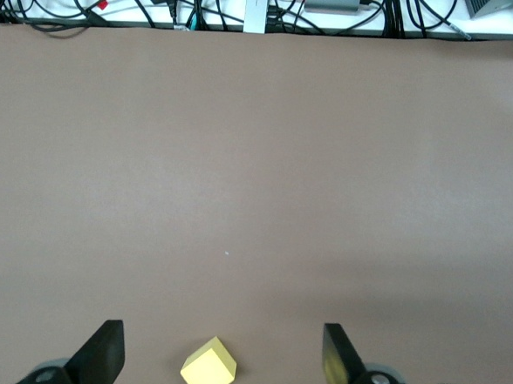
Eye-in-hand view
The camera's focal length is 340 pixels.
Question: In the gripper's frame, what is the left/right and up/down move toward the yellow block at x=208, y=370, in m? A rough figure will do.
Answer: 0.05 left, 0.22 down

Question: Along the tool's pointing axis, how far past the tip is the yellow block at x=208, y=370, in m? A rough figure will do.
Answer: 0.34

